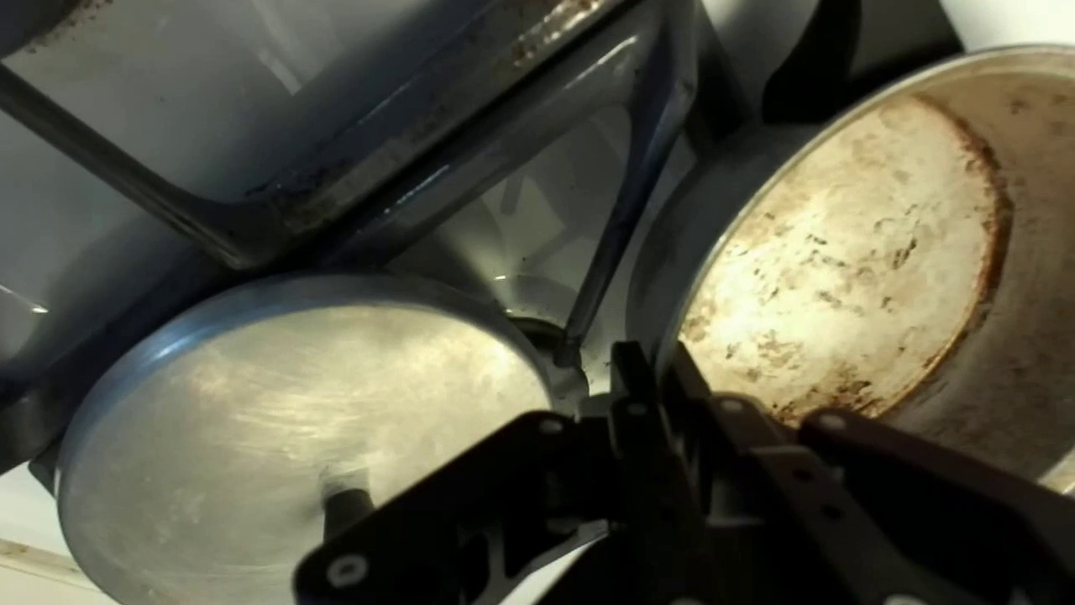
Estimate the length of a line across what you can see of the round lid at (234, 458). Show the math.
Real size ≈ 13.7 cm
Endpoints: (86, 573), (452, 292)
Size in pixels = √((452 - 86)² + (573 - 292)²) = 461 px
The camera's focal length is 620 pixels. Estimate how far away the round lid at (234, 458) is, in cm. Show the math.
Distance from the camera = focal length × real size / size in pixels = 620 × 13.7 / 461 = 18.4 cm
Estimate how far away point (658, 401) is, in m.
0.132
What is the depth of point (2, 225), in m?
0.178
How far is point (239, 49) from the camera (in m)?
0.166
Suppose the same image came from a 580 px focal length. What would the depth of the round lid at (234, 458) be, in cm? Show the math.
Distance from the camera = focal length × real size / size in pixels = 580 × 13.7 / 461 = 17.2 cm
